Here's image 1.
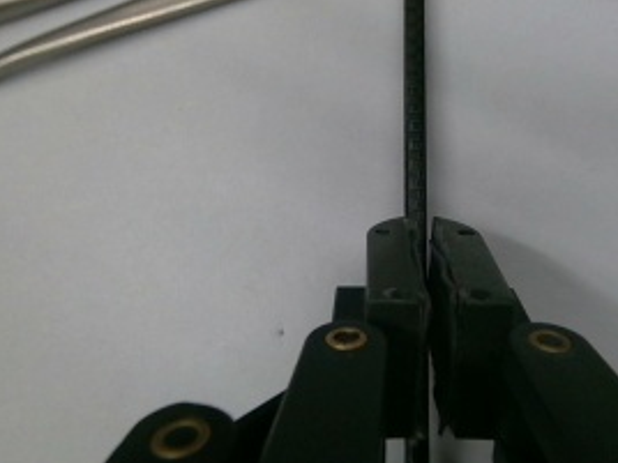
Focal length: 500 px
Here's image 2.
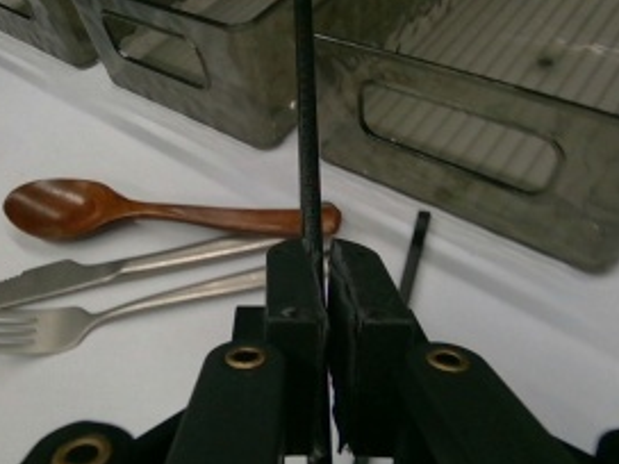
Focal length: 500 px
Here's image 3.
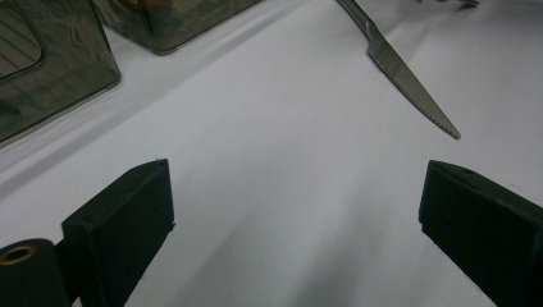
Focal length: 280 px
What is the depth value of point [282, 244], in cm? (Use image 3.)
13

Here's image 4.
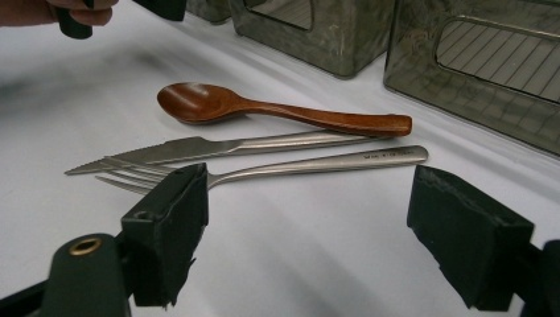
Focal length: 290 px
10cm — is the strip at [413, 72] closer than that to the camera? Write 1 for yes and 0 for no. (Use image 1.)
0

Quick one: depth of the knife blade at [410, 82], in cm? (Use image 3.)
20

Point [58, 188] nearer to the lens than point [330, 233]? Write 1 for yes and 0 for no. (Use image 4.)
0

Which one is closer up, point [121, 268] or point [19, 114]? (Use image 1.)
point [121, 268]

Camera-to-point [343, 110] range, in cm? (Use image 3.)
18

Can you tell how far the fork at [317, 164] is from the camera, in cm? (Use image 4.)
17

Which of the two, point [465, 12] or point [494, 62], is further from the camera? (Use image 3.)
point [465, 12]

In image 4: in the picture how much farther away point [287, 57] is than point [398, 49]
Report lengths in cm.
7

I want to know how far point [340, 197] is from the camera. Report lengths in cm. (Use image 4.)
16

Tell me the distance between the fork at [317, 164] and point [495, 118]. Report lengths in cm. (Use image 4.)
11

